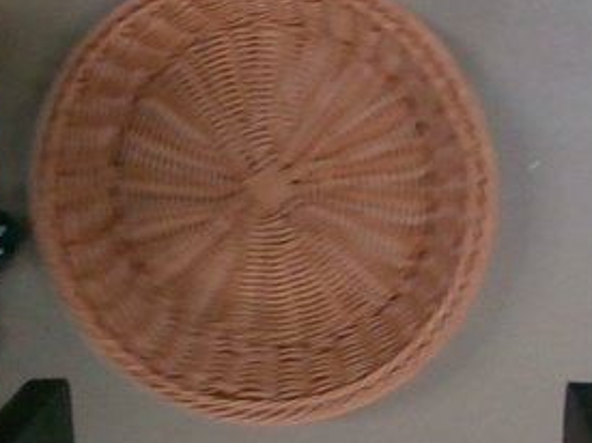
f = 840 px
Prompt: Work out how far point (524, 207) is from point (93, 93).
(A) 0.292 m (B) 0.165 m
Response: (A)

Prompt: Next, the distance between point (403, 196) and point (554, 213).
(A) 0.694 m (B) 0.103 m (C) 0.194 m (D) 0.367 m
Response: (B)

Prompt: Estimate the camera's range to point (554, 213).
(A) 0.548 m (B) 1.022 m
Response: (A)

Prompt: Need depth of point (403, 196) from the camera.
(A) 0.234 m (B) 0.153 m (C) 0.357 m (D) 0.545 m
Response: (D)

Prompt: How far is point (93, 93) from where the picture was taken?
(A) 0.116 m (B) 1.193 m (C) 0.548 m (D) 0.252 m
Response: (C)

Prompt: What is the depth value of point (50, 250)?
(A) 0.983 m (B) 0.557 m
Response: (B)

Prompt: How far would I have to move to get from point (141, 282) to point (50, 250) in a straight line?
(A) 0.029 m (B) 0.006 m (C) 0.013 m (D) 0.064 m
Response: (D)

Prompt: Distance of point (524, 207) from the lens?
(A) 2.063 m (B) 3.994 m (C) 1.065 m (D) 0.550 m
Response: (D)

